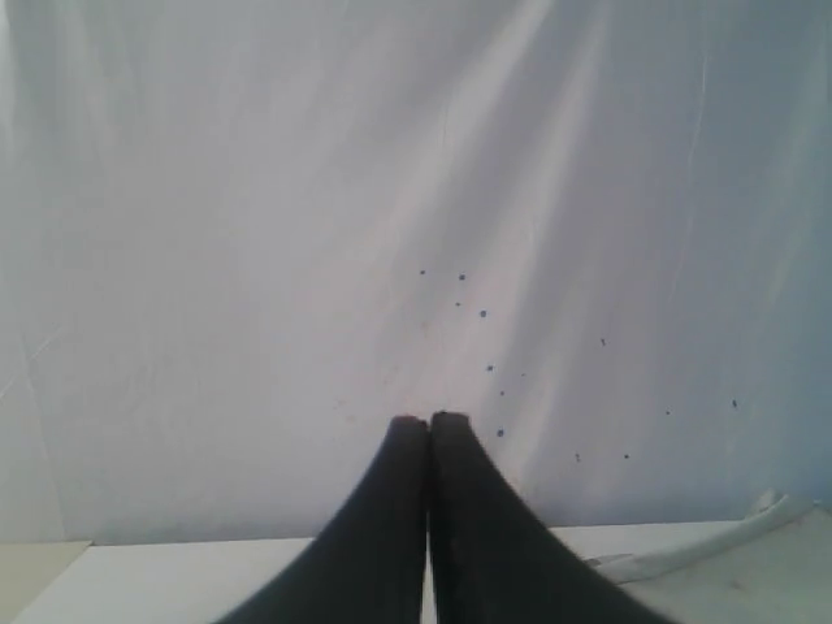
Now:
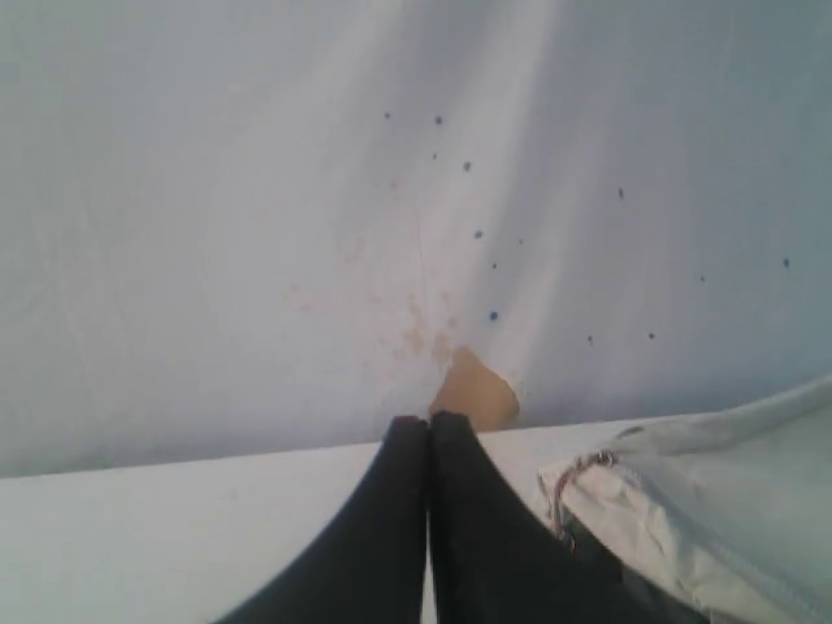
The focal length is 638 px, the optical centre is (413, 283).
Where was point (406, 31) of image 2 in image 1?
[440, 217]
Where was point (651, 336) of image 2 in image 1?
[626, 456]
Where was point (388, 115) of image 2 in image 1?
[423, 271]
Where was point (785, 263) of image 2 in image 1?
[734, 404]
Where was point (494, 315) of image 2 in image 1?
[501, 432]
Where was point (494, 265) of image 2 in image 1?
[502, 393]
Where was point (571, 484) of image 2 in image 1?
hidden
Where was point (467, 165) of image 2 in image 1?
[483, 313]
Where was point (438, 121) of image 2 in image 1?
[462, 277]
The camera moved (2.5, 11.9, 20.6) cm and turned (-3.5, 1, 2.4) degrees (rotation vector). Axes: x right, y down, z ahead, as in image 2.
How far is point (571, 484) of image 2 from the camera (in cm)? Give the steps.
Match in image 1: hidden, so can't triangulate
Depth by eye: about 38.4 cm
